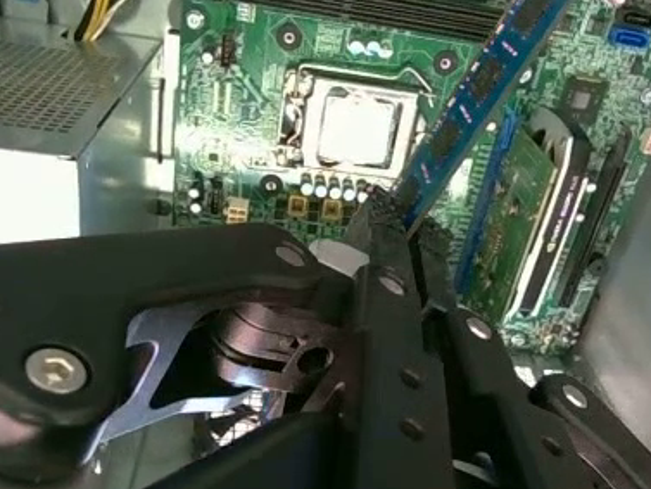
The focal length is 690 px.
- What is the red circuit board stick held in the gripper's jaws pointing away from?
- The stick is blue, not red.
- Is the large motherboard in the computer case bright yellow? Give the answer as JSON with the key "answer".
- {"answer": "no"}
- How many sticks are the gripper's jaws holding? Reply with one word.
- One
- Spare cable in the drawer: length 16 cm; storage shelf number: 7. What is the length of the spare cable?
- 16 cm
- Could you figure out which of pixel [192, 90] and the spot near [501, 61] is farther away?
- Pixel [192, 90].
